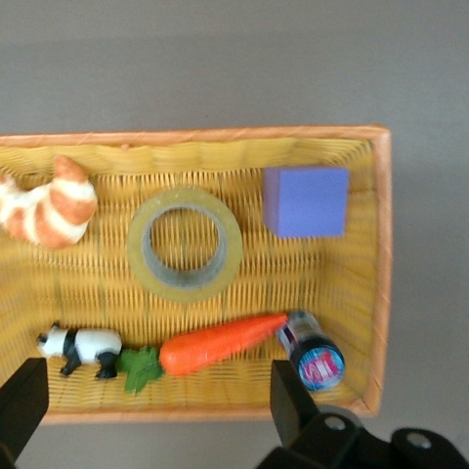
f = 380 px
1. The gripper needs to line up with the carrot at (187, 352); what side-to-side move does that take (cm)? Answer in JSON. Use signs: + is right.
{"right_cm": 1.4}
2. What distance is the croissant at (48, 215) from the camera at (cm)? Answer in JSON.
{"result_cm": 35.1}
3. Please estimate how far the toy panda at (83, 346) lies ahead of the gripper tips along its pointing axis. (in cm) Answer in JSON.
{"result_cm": 23.1}
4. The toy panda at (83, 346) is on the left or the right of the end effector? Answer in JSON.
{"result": "left"}
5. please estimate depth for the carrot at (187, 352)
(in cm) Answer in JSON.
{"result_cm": 39.9}
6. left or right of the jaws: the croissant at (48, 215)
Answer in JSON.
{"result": "left"}
